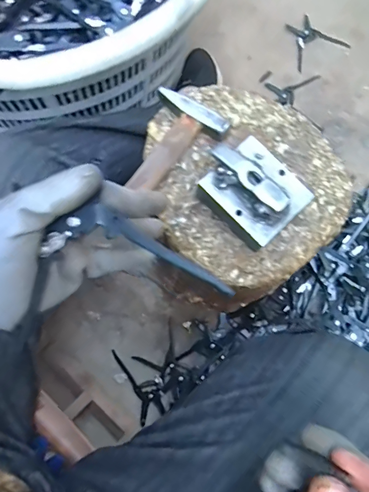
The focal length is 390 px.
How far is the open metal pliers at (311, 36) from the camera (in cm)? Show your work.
Edges: (297, 70), (349, 44)
Physical size parallel to the image plane ≈ 13.3 cm
Apparent size = √((349 − 297)² + (70 − 44)²) = 58 px
Depth = focal length × physical size / apparent size = 390 × 13.3 / 58 = 89.4 cm
